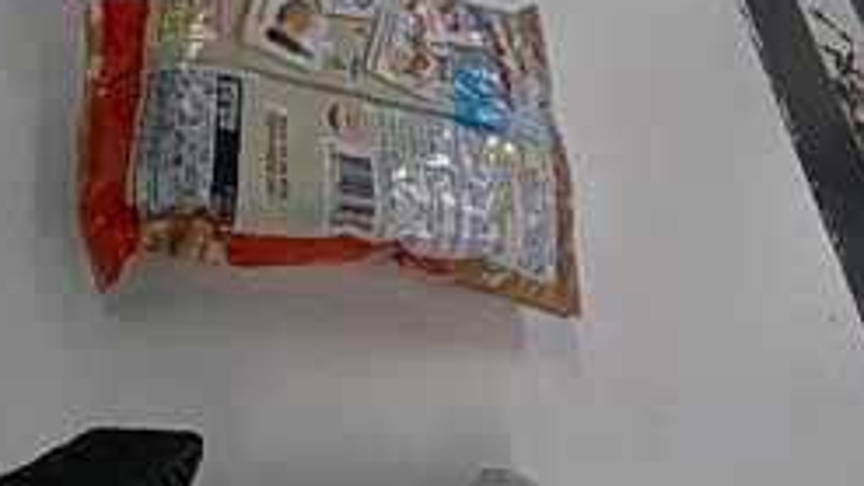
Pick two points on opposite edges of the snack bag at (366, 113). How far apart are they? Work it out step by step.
Actual size: about 19.6 cm
Opposite edges: (90, 97), (554, 125)
Size in pixels = sqrt((554 - 90)^2 + (125 - 97)^2) = 465 px
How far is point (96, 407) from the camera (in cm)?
24.5
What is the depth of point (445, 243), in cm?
29.4
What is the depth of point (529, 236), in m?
0.319
